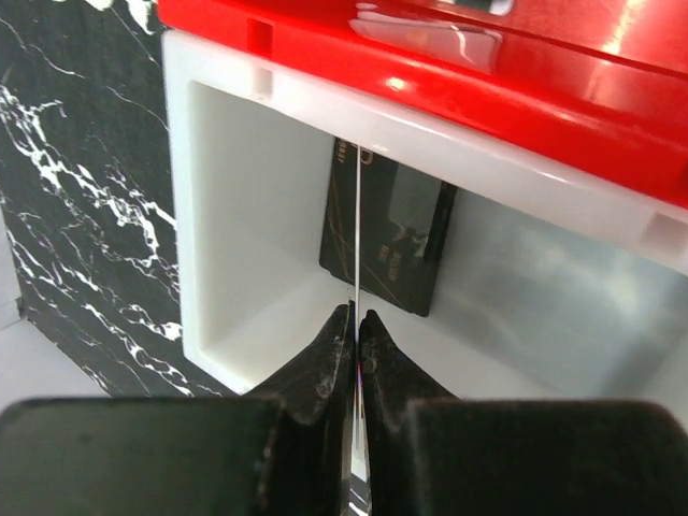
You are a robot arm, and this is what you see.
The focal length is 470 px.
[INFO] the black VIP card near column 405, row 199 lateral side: Right
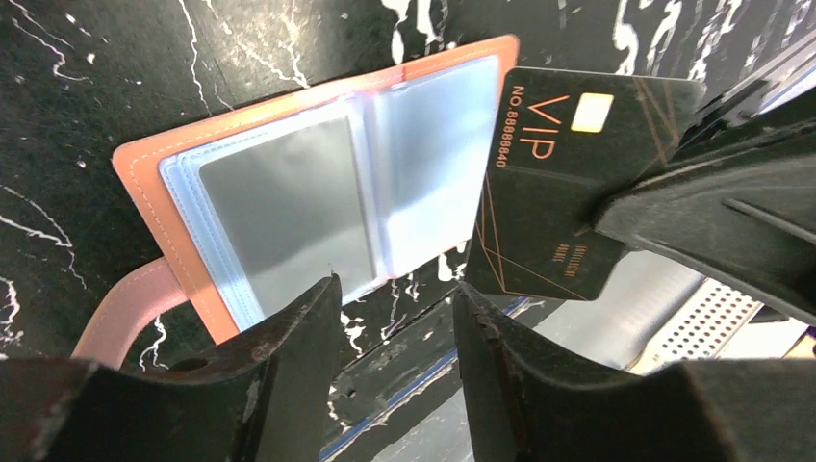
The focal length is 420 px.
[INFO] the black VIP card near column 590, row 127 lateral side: Right
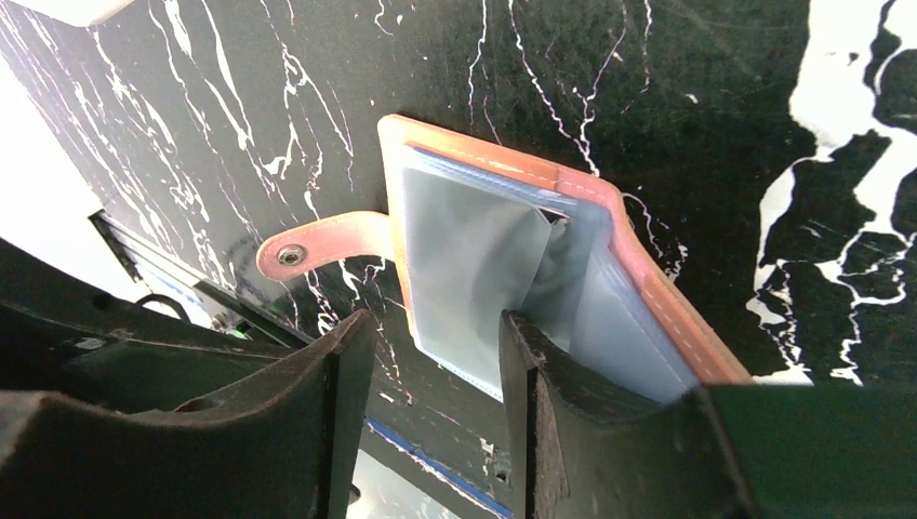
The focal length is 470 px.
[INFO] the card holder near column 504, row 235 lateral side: Right
